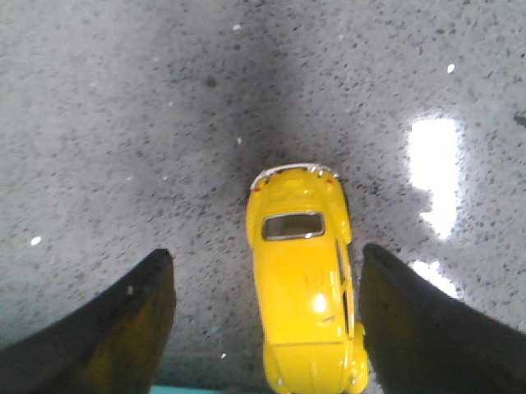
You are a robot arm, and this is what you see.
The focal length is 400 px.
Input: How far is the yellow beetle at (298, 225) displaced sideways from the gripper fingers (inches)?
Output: Right: 0.6 in.
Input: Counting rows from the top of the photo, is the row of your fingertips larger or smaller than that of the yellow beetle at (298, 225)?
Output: Larger.
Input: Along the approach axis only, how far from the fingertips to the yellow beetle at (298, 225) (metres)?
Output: 0.048 m.
